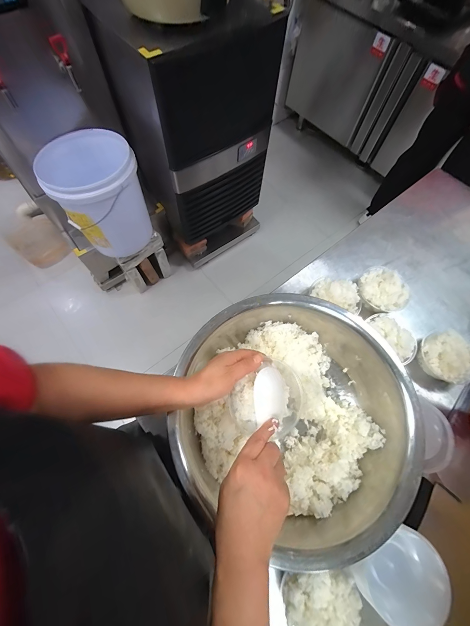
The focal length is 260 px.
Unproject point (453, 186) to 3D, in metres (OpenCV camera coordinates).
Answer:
(0.635, -0.369, 0.774)

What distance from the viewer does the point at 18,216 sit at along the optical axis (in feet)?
4.34

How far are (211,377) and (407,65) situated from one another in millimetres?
1738

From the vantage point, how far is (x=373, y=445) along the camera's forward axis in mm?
451

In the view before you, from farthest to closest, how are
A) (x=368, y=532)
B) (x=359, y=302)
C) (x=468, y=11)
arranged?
(x=468, y=11) → (x=359, y=302) → (x=368, y=532)

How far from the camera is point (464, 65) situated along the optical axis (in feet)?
3.32

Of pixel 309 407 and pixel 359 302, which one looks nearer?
pixel 309 407

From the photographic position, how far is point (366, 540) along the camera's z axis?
358 mm

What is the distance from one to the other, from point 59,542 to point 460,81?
1.68 metres

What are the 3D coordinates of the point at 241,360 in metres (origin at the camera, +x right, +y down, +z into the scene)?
(0.008, 0.068, 0.374)

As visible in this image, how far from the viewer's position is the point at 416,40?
1365mm

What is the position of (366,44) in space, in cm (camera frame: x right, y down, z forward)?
(81.0, -166.1, 162.6)

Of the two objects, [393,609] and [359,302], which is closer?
[393,609]

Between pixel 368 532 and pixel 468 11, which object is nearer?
pixel 368 532

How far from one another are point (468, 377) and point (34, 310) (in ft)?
5.89

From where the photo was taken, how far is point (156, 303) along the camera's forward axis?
4.903 ft

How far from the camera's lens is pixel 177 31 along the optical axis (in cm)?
69.8

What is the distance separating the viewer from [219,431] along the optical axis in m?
0.46

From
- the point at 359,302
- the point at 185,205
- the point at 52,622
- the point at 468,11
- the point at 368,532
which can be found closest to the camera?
the point at 52,622

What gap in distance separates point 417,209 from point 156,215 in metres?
1.04

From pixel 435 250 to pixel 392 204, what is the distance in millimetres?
171

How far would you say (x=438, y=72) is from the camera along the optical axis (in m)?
1.21

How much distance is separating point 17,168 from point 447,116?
5.505 ft
